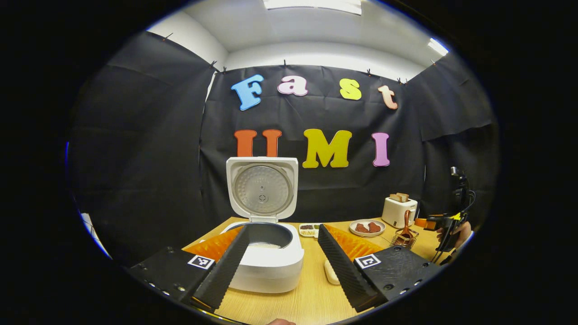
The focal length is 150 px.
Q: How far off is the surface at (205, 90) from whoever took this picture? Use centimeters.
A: 77.4 cm
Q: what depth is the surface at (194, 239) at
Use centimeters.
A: 66.8 cm
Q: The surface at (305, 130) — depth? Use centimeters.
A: 86.8 cm
